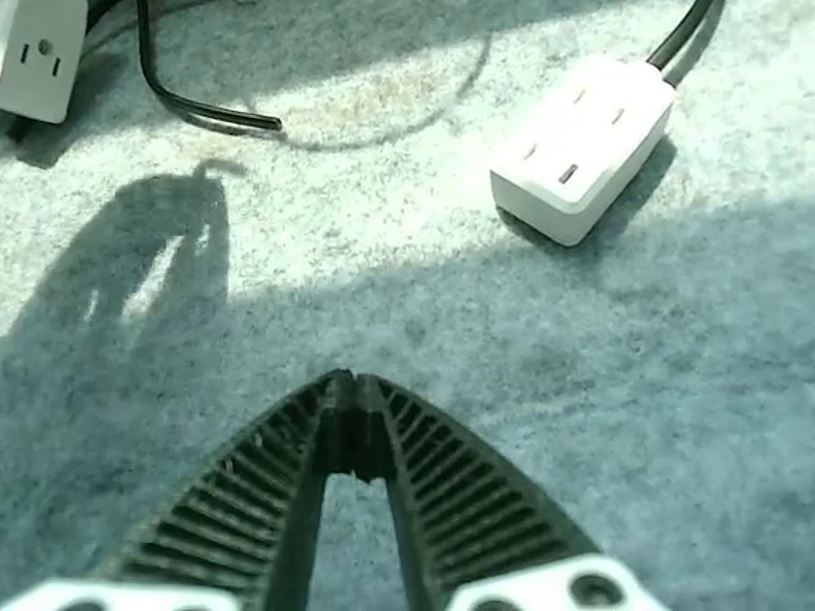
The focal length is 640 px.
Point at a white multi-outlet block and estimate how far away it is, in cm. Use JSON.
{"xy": [584, 142], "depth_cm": 16.5}
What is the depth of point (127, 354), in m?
0.19
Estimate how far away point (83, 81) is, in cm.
25.7
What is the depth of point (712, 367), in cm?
15.1
